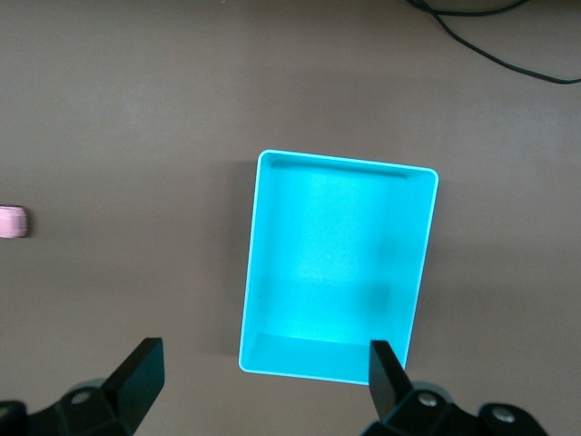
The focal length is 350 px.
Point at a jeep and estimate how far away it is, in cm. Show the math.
Pixel: (12, 222)
Endpoints: (15, 205), (15, 238)
Size in the image = 238 − 205 = 33 px
Actual size ≈ 5.5 cm
Depth = focal length × actual size / size in the image = 350 × 5.5 / 33 = 58.3 cm
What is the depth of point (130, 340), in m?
0.616
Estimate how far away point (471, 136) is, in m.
0.562
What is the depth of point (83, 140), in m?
0.571
